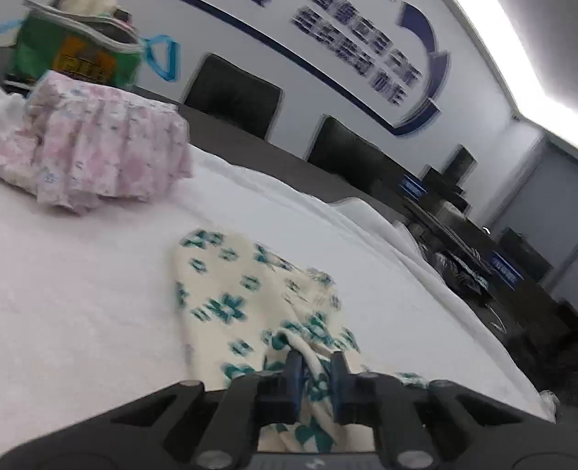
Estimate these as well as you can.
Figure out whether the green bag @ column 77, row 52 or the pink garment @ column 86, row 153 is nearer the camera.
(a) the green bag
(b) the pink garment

b

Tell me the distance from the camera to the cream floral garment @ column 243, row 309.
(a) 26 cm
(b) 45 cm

a

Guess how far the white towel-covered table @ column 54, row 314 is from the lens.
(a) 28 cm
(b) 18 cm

b

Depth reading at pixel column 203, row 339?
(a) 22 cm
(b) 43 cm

a

